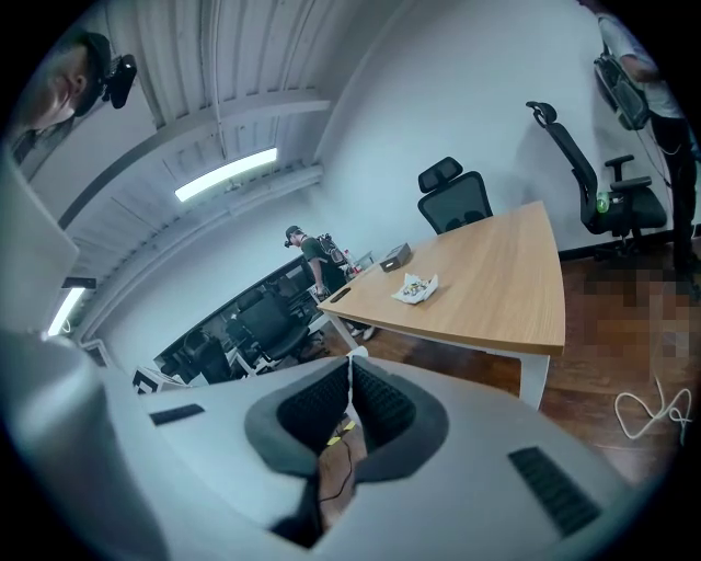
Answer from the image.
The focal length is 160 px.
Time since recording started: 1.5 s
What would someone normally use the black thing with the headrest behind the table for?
Sitting on
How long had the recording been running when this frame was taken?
The recording had been running for 1.5 seconds.
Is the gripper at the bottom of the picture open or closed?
Partly open, with its tips close together
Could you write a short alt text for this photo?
A fisheye view from a gripper shows an office with a wooden-topped table, black chairs and people wearing head-mounted gear.
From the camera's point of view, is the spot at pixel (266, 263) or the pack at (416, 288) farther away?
The spot at pixel (266, 263)
